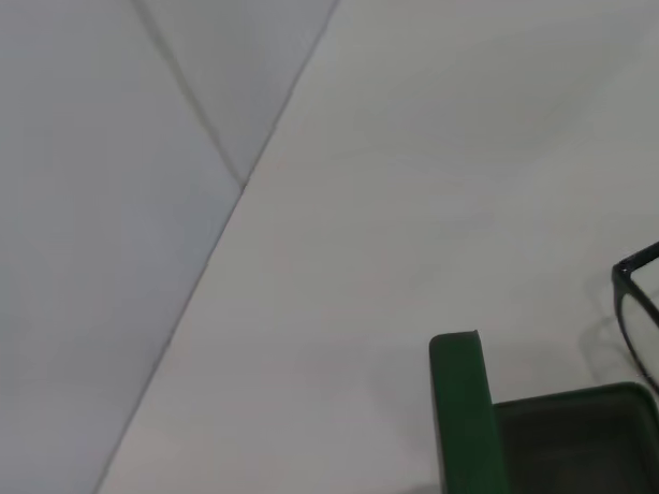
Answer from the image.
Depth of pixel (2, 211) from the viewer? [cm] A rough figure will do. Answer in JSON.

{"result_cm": 31}

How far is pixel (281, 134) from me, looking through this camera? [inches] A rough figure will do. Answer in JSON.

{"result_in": 21}

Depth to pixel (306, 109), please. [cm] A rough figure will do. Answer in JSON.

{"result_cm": 56}

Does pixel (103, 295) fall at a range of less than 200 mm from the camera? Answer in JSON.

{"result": false}

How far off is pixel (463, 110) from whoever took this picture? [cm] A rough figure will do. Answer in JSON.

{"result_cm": 49}

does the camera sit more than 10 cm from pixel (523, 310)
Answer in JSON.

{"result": true}

